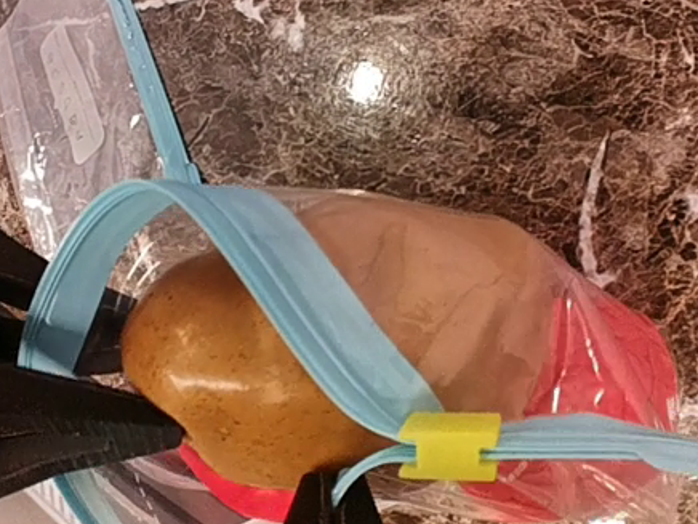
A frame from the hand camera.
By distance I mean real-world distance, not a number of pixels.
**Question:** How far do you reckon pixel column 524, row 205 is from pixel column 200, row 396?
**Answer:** 12.3 cm

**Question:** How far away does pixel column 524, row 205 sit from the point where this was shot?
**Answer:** 17.4 cm

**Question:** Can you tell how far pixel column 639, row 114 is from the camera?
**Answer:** 15.5 cm

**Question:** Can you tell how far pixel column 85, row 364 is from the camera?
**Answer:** 10.7 cm

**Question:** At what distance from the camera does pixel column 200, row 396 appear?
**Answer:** 9.5 cm

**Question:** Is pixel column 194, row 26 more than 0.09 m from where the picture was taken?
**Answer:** yes

